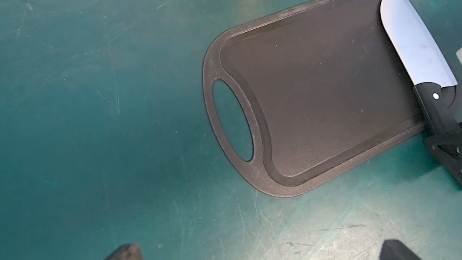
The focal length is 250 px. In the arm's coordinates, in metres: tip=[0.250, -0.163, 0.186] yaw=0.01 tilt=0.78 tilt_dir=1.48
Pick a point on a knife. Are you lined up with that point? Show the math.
Knife: pixel (424, 61)
Spot straight below the gripper: (246, 203)
Error right in the picture ≈ 0.225 m
Error up in the picture ≈ 0.157 m
Picture right, in the arm's axes = (cos(yaw), sin(yaw)) = (cos(0.01), sin(0.01)) = (1.000, 0.010)
Picture up, in the arm's axes = (-sin(yaw), cos(yaw)) = (-0.010, 1.000)
Move = error right × picture right + error up × picture up = 0.225 × (1.000, 0.010) + 0.157 × (-0.010, 1.000) = (0.223, 0.159) m
Goal = tip + move = (0.250, -0.163) + (0.223, 0.159) = (0.473, -0.004) m
Distance to move = √(0.223² + 0.159²) = 0.274 m
Lined up (within 0.02 m)? 0.274 ≥ 0.02, so no
